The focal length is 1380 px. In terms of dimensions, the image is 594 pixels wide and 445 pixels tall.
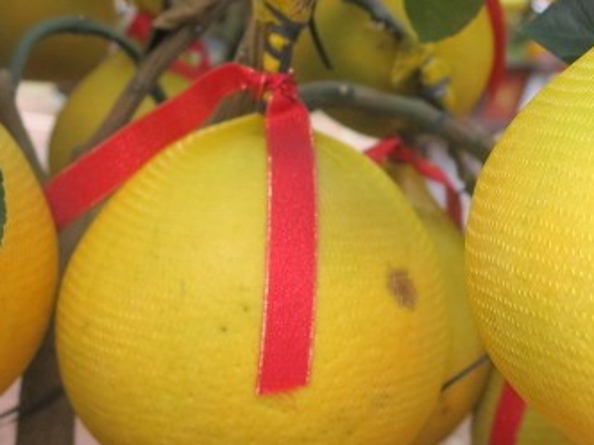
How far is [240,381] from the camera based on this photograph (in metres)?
0.59

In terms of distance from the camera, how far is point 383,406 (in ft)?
2.03

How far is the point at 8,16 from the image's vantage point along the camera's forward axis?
112cm

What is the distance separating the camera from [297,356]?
23.3 inches

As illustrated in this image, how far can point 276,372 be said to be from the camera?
590 millimetres

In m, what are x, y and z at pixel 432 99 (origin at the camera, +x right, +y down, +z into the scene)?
(0.09, -0.09, 0.95)

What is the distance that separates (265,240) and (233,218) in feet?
0.06

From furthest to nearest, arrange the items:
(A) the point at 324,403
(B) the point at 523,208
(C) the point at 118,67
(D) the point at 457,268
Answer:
1. (C) the point at 118,67
2. (D) the point at 457,268
3. (A) the point at 324,403
4. (B) the point at 523,208

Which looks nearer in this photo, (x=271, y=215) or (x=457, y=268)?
(x=271, y=215)

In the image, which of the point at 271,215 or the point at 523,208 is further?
the point at 271,215

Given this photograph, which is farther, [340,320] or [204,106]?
[204,106]

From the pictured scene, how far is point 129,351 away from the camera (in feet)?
2.02

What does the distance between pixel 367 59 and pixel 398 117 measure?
0.16 m

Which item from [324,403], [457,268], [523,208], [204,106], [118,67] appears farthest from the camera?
[118,67]

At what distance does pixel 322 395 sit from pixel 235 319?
5cm

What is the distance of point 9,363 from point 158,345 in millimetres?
85

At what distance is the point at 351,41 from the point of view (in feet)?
3.30

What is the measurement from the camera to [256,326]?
0.60m

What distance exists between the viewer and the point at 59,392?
2.82 feet

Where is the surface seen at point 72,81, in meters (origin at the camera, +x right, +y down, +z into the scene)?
(-0.21, -0.14, 1.32)

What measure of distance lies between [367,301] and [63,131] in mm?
488

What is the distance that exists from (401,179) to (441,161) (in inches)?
79.3

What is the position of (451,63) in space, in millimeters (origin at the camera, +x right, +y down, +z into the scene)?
(119, -122, 1050)
